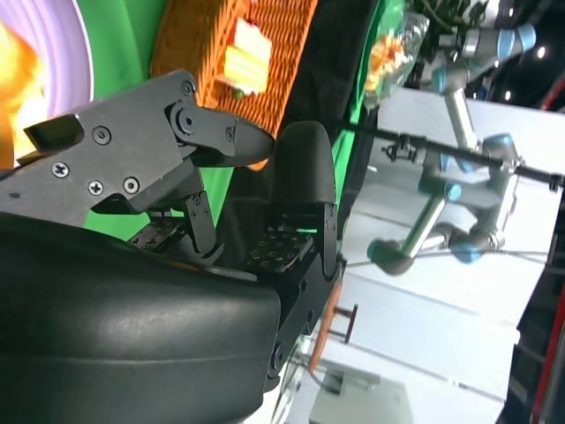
The distance from the camera to the basket located at (265, 79) is 0.43 meters.
The distance from the camera to the spot at (121, 266) is 0.07 meters.
The camera sees the spot at (465, 191) at a depth of 1.64 meters.
The 3D distance between the spot at (121, 266) and the basket located at (265, 79) comes to 0.40 meters.
Measured point to point, the spot at (458, 95) and the spot at (465, 191) are 0.45 meters apart.
Between the spot at (392, 124) and the spot at (271, 77), the one lying at greater depth is the spot at (392, 124).
From the lens, the spot at (426, 48) is about 1.16 meters away.
